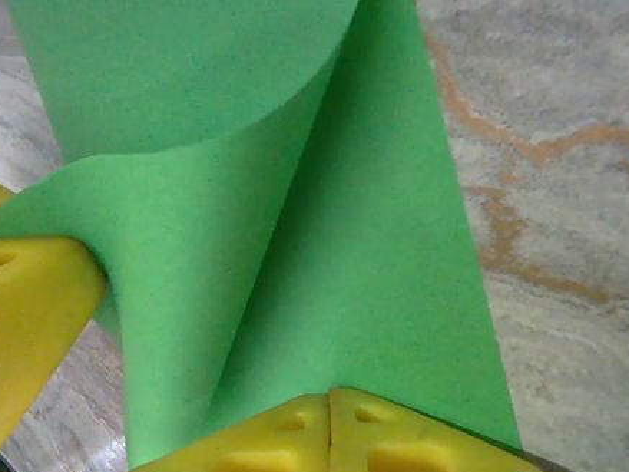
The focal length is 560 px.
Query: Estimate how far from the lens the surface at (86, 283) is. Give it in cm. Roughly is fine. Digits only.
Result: 10
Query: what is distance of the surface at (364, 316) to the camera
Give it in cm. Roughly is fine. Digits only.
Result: 8
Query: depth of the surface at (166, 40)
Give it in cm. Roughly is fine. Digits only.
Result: 9
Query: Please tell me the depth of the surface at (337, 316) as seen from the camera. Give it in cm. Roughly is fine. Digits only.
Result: 8
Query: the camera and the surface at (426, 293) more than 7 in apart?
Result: No
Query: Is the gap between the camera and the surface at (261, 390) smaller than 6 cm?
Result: No
